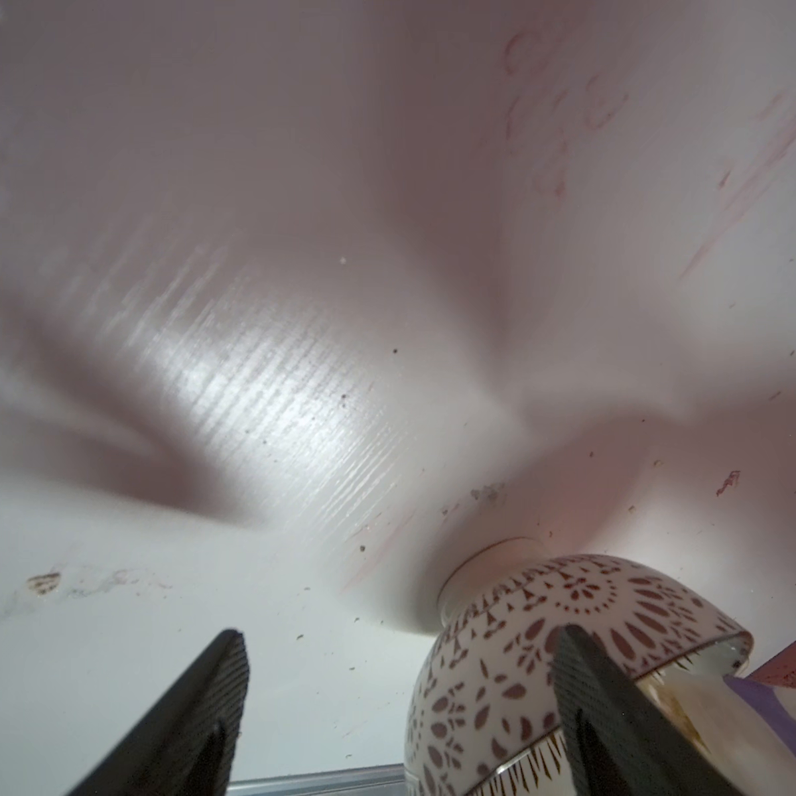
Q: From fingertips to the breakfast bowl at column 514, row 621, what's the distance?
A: 0.042 m.
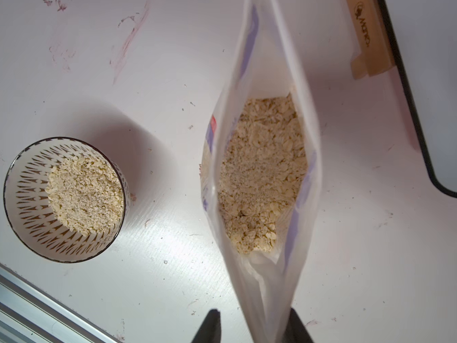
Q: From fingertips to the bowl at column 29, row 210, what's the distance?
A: 0.265 m.
